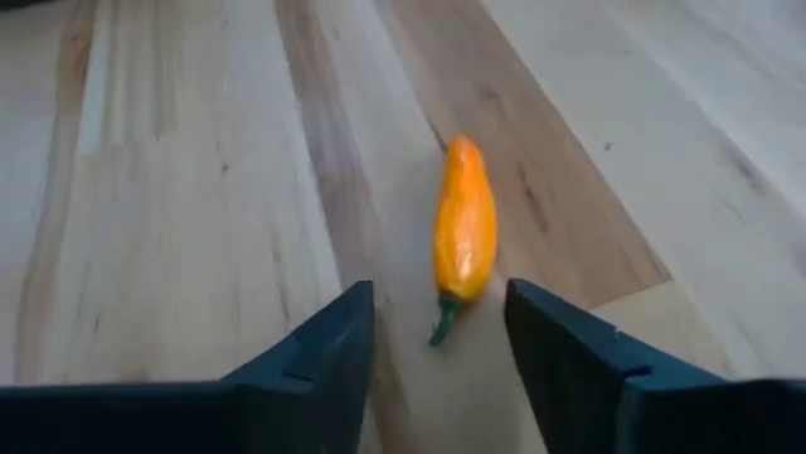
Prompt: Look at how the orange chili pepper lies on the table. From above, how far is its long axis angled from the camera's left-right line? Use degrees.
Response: 84 deg

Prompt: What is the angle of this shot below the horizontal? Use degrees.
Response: 60 deg

